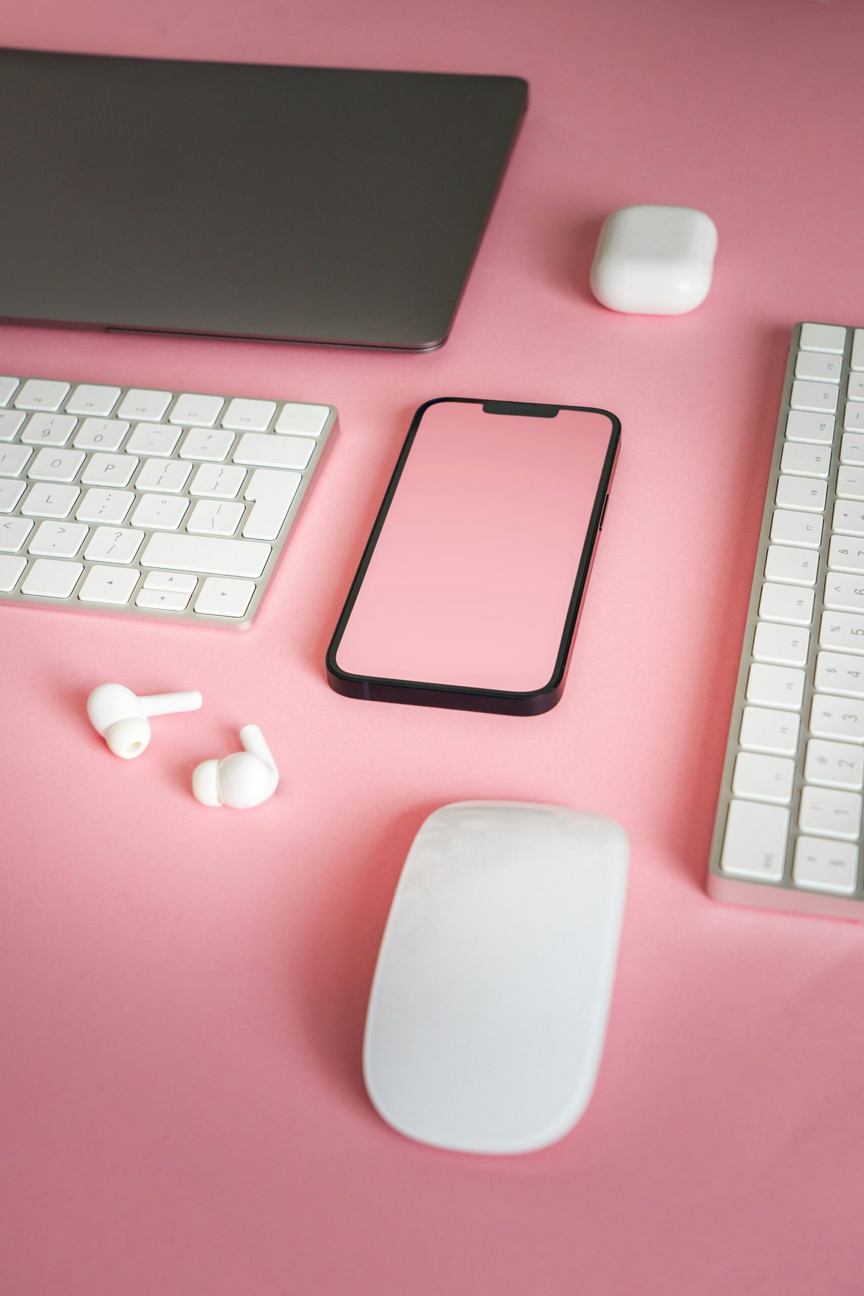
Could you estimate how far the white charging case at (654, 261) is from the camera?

Close to 23.1 inches.

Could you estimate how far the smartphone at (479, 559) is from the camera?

Close to 19.8 inches.

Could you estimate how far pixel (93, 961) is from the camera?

Close to 17.5 inches.

